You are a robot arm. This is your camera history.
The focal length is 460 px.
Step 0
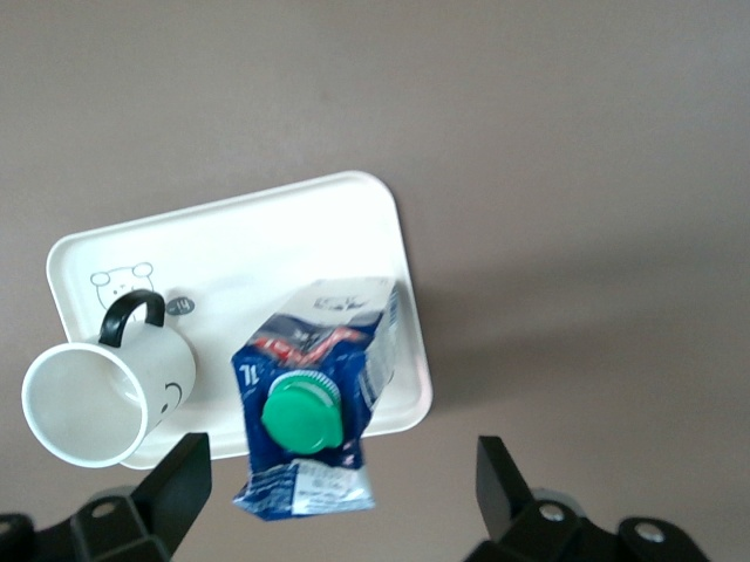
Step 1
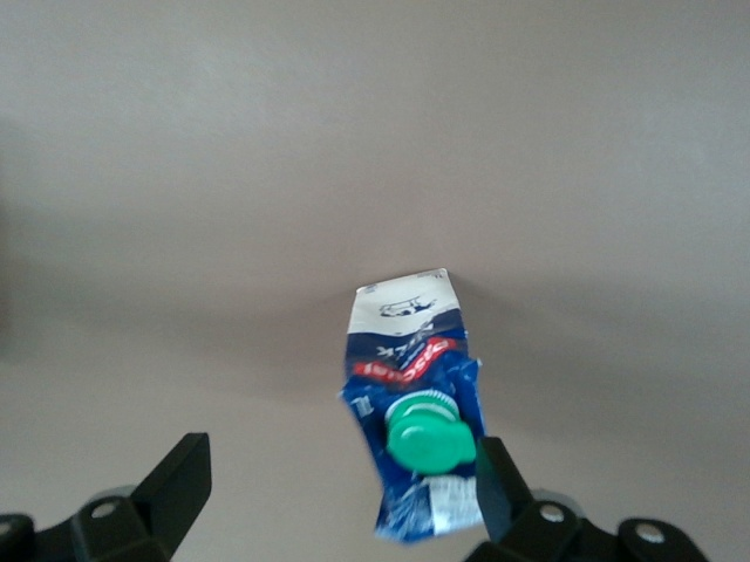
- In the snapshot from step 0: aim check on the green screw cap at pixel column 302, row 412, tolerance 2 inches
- Yes.
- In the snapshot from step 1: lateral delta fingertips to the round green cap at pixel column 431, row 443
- Approximately 1.3 inches to the right.
